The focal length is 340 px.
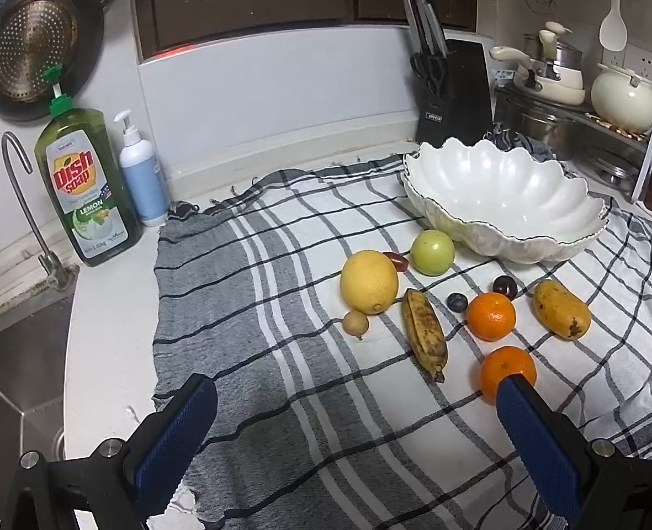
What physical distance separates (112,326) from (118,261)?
135mm

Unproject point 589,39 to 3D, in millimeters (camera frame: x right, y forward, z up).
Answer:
(621, 498, 570)

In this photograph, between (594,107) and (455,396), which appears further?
(594,107)

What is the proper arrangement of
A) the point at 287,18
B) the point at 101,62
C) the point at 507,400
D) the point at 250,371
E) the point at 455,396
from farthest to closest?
the point at 287,18, the point at 101,62, the point at 250,371, the point at 455,396, the point at 507,400

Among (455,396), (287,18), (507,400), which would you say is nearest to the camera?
(507,400)

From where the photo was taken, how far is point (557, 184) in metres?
0.43

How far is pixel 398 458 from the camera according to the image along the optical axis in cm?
21.1

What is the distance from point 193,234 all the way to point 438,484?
1.377 ft

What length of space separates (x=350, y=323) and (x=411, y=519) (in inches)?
6.78

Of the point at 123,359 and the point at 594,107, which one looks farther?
the point at 594,107

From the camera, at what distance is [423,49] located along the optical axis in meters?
0.52

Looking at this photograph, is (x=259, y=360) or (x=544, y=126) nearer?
(x=259, y=360)

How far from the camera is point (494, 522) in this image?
160 millimetres

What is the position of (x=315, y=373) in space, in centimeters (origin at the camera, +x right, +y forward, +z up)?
(-1.0, 27.4, -9.0)

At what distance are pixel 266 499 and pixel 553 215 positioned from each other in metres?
0.50

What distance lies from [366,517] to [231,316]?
228 millimetres

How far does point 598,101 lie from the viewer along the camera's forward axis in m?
0.47

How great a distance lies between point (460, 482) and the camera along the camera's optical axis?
19.0cm

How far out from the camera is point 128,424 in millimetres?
244

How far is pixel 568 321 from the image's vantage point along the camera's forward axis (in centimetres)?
25.0

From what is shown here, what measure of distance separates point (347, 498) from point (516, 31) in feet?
3.23

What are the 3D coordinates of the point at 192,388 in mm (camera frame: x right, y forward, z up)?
(-42, 94, -37)

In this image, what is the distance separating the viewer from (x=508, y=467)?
0.19m
